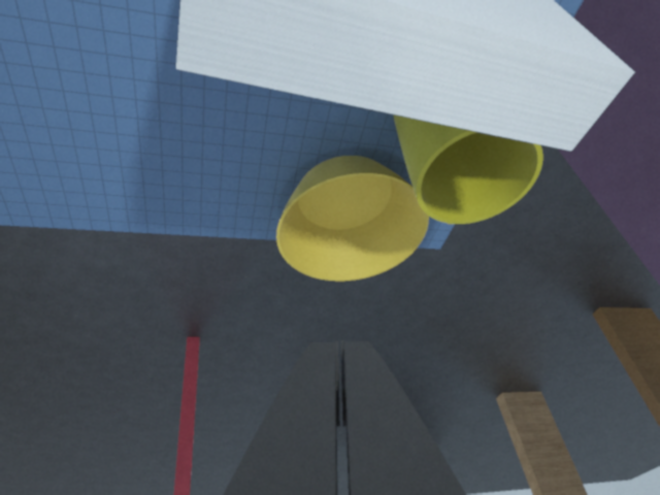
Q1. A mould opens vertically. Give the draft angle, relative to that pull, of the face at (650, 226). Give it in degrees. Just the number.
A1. 0

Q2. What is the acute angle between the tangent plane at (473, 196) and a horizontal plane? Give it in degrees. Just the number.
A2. 88

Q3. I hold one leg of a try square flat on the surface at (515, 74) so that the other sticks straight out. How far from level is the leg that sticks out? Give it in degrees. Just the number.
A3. 90

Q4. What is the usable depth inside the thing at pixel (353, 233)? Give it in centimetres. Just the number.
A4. 5

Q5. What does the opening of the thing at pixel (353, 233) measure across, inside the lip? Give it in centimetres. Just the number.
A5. 14

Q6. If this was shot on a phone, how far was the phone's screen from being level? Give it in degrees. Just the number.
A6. 49

